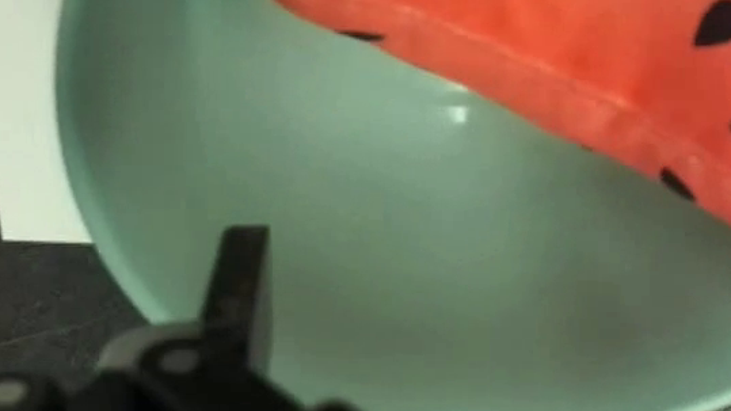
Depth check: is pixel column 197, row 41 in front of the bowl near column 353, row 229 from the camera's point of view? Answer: yep
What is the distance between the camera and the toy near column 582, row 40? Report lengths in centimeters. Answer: approximately 18.8 centimeters
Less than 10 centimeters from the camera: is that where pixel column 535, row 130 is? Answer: nope
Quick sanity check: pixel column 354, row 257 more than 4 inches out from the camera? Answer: yep
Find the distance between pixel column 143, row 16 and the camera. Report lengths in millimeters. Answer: approximately 169 millimeters
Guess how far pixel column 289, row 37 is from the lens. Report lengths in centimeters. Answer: approximately 22.3 centimeters
